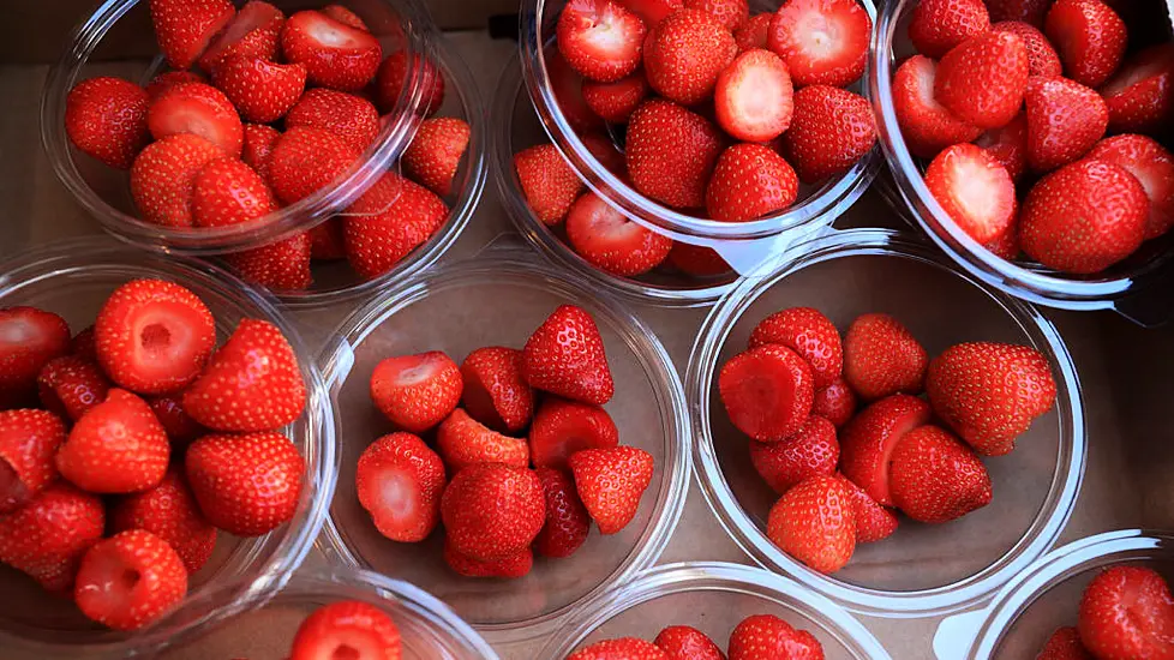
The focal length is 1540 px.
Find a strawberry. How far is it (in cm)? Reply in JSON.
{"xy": [990, 393], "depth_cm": 46.5}
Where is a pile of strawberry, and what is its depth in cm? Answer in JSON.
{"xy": [876, 437], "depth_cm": 47.6}
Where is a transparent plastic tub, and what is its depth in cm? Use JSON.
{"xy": [461, 330], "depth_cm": 49.5}
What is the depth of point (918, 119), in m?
0.467
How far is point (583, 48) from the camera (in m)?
0.466
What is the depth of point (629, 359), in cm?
49.2
